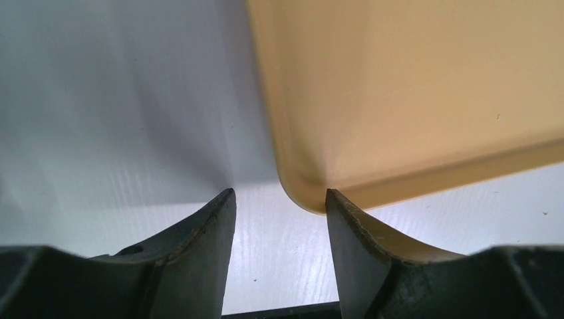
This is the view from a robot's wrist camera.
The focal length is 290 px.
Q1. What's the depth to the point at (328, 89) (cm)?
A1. approx. 13.4 cm

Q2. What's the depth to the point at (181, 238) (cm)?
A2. approx. 8.4 cm

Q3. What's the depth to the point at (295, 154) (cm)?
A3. approx. 14.6 cm

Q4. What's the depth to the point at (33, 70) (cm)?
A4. approx. 11.0 cm

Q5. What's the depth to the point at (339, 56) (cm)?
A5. approx. 12.8 cm

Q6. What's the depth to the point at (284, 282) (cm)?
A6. approx. 19.2 cm

